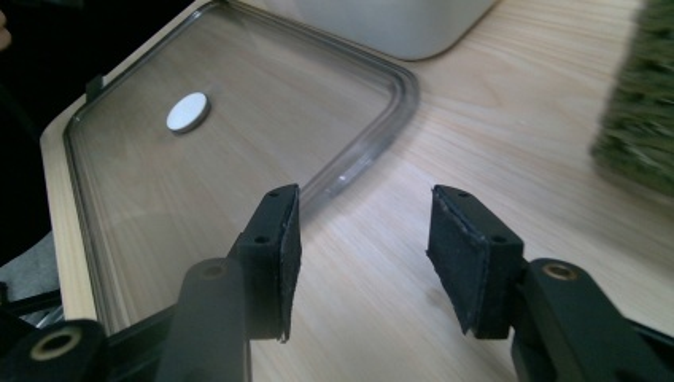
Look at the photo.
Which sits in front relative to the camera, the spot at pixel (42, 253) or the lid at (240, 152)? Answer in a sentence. The lid at (240, 152) is nearer.
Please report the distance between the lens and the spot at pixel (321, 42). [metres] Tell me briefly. About 0.237 metres from the camera.
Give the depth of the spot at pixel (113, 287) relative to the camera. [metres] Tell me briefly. Estimated at 0.187 metres.
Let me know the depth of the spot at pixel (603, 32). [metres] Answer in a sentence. That's 0.156 metres.
